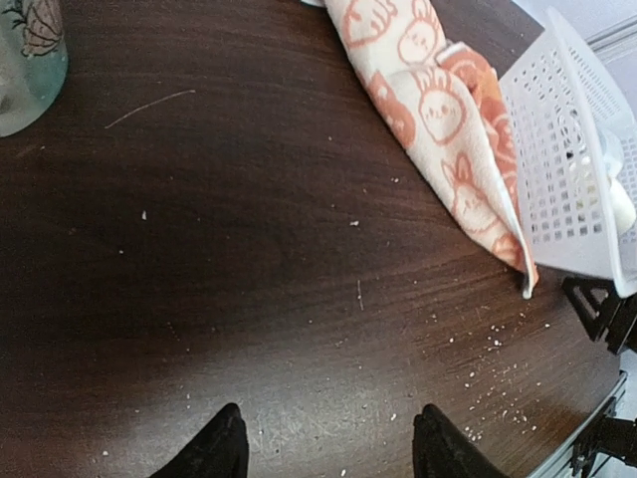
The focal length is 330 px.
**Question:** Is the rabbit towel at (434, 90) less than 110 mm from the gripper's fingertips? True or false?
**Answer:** false

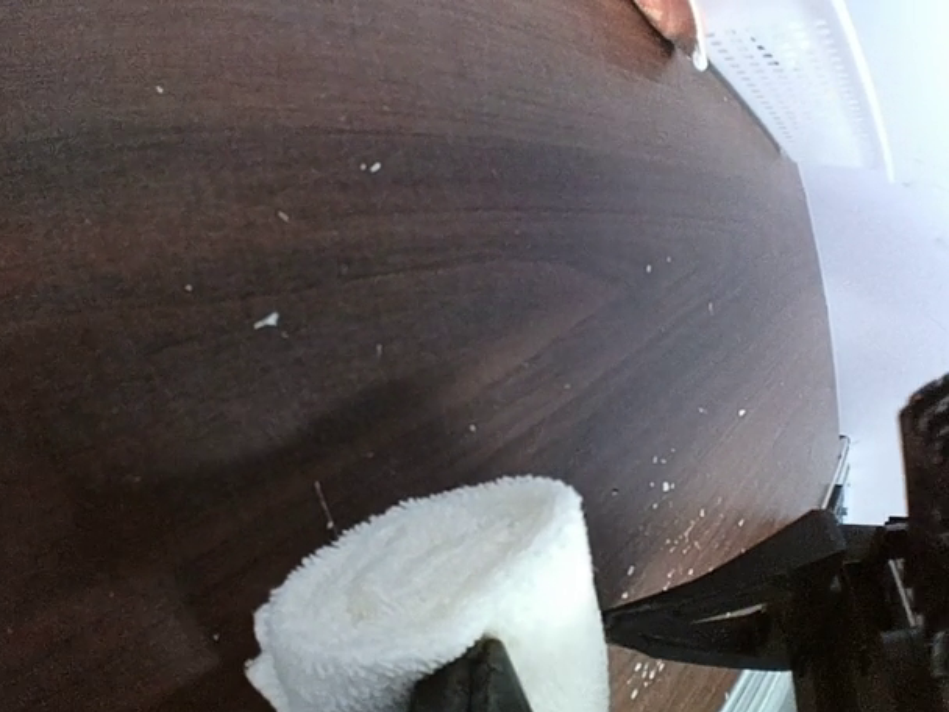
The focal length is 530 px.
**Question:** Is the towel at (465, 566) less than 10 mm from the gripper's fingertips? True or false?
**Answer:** false

